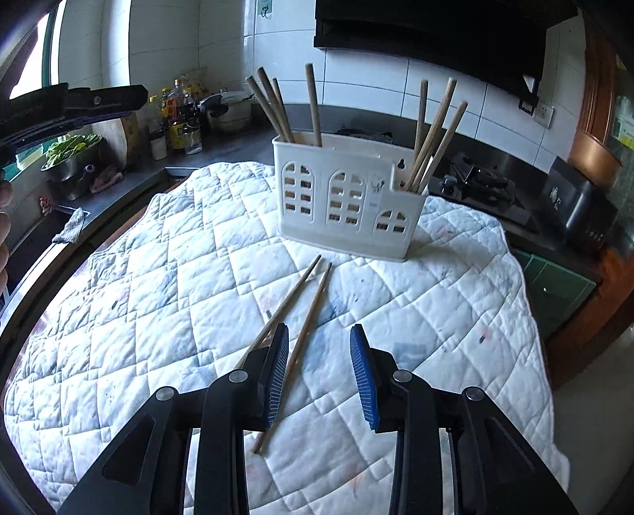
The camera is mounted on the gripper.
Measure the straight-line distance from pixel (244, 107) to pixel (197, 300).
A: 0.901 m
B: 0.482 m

A: 0.901 m

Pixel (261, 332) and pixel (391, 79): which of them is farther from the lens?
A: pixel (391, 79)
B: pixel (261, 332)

A: pixel (391, 79)

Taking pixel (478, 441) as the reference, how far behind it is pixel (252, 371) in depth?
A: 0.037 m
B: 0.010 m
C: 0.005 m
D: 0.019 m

A: 0.037 m

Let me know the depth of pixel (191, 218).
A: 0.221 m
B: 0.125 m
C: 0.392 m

C: 0.392 m

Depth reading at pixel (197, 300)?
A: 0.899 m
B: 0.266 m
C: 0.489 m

B: 0.266 m

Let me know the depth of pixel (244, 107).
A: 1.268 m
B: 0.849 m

B: 0.849 m

